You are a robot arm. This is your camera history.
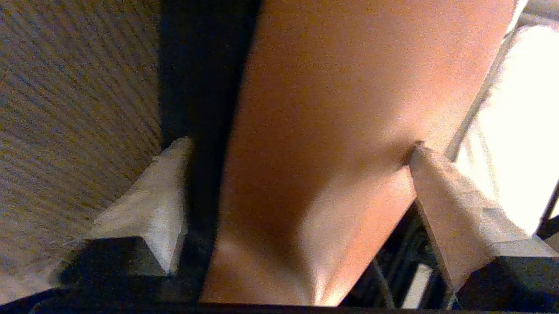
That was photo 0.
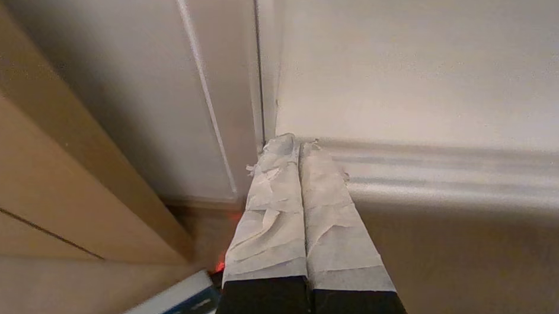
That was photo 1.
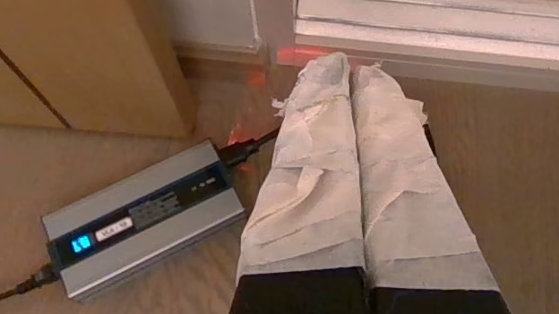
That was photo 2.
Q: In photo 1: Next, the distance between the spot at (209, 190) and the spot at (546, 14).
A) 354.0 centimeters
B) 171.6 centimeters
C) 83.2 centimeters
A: C
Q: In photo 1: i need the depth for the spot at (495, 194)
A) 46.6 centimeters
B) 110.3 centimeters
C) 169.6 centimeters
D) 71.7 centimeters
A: D
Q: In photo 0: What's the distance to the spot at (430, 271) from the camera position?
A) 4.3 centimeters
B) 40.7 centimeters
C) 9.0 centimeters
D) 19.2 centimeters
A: B
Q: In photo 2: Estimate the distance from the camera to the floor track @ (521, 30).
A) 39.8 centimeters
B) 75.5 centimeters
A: B
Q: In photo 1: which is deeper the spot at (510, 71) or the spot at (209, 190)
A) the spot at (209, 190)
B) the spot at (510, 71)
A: B
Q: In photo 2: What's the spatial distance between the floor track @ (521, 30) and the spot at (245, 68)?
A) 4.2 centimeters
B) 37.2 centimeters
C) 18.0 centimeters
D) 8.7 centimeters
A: B
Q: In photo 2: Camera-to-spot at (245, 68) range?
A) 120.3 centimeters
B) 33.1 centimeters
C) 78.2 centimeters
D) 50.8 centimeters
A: C
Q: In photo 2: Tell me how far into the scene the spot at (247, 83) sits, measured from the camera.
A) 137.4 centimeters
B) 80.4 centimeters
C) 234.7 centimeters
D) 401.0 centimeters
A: B
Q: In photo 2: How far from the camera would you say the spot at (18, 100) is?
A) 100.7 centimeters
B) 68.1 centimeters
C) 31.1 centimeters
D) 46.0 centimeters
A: B
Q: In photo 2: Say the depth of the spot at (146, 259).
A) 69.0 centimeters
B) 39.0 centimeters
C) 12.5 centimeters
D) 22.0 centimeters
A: A
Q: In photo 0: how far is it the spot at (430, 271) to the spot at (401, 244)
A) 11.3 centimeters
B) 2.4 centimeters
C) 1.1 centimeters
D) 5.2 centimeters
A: D
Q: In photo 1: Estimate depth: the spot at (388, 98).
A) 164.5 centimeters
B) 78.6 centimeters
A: B
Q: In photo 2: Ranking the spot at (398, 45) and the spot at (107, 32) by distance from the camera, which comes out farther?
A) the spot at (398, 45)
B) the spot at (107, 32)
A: A
